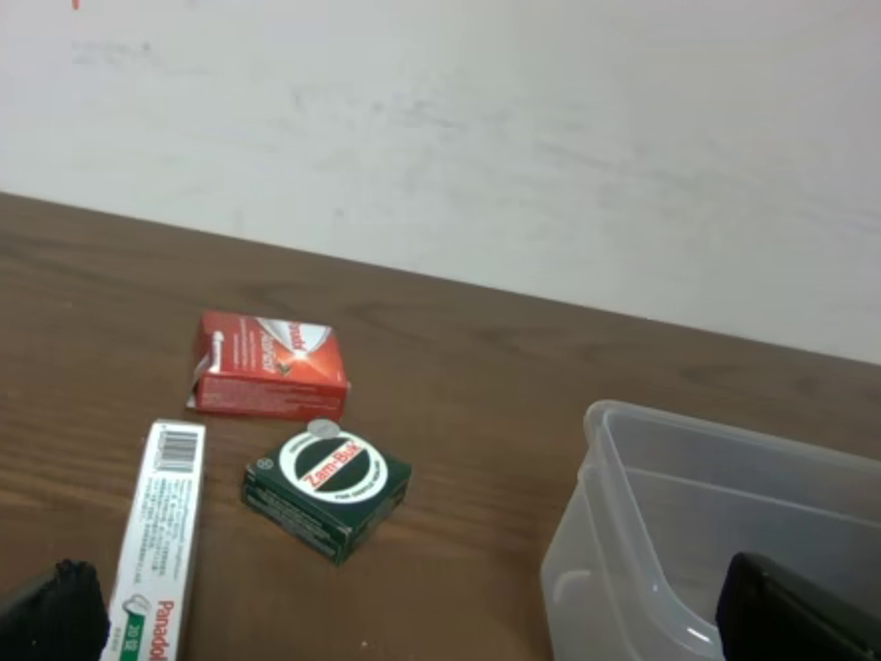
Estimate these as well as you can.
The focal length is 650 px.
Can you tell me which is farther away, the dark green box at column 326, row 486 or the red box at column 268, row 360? red box
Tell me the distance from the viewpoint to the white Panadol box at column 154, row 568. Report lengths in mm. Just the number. 226
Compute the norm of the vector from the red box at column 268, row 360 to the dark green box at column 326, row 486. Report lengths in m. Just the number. 0.101
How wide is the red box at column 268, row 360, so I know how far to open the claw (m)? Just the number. 0.086
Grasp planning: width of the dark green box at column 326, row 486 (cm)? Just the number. 6.4
